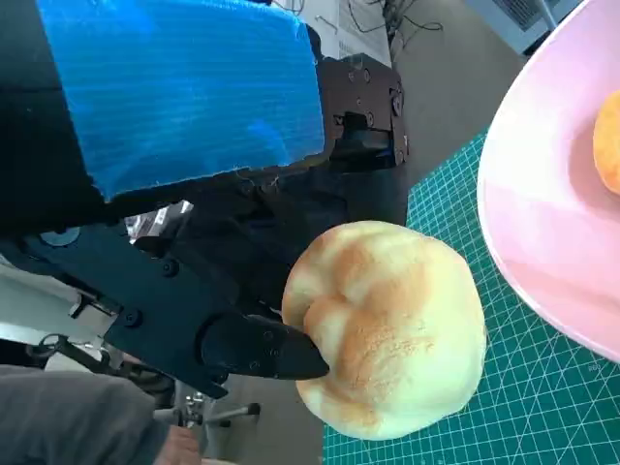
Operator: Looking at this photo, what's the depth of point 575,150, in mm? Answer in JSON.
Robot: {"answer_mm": 210}
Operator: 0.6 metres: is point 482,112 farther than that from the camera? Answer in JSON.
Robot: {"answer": true}
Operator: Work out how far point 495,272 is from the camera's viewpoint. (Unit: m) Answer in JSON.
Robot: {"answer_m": 0.289}
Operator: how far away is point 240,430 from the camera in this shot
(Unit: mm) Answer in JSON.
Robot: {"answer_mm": 2045}
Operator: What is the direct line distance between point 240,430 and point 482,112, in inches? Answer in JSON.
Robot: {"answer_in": 76.6}
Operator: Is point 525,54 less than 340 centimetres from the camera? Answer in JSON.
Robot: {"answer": true}
